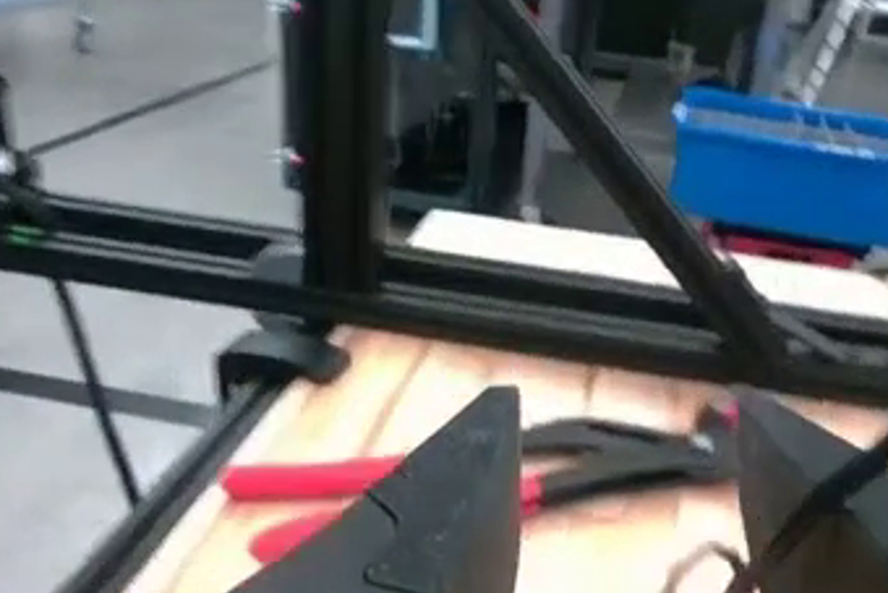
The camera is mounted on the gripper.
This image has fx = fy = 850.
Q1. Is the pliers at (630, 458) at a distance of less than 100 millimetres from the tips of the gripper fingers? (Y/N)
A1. N

